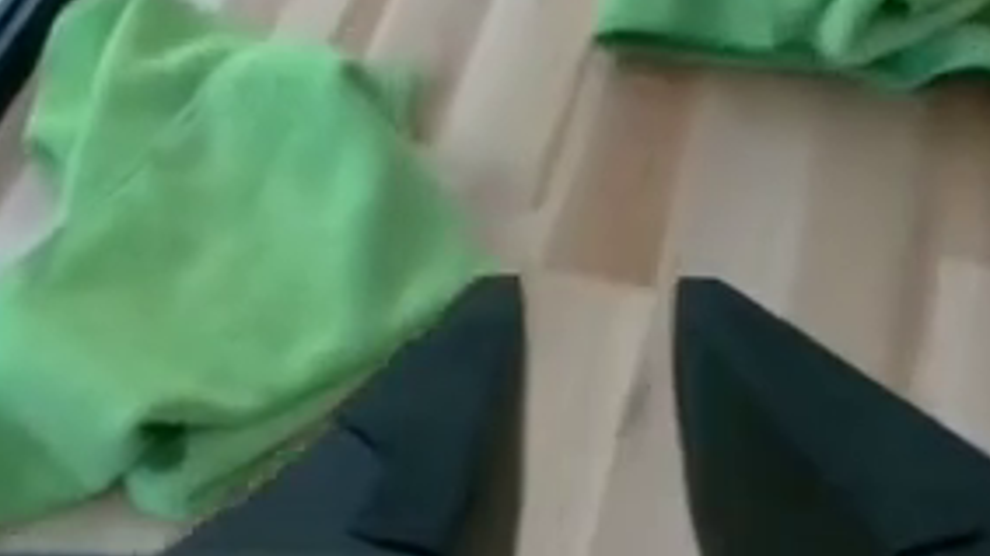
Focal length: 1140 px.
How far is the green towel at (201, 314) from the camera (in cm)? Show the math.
Real span ~ 15.8 cm
Opposite edges: (130, 492), (308, 47)
Span in pixels = sqrt((308 - 130)**2 + (492 - 47)**2) = 479 px
Depth = focal length * real span / span in pixels = 1140 * 15.8 / 479 = 37.6 cm
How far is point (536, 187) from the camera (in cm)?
40.6
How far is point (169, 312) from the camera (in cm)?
35.9
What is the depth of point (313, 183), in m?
0.381
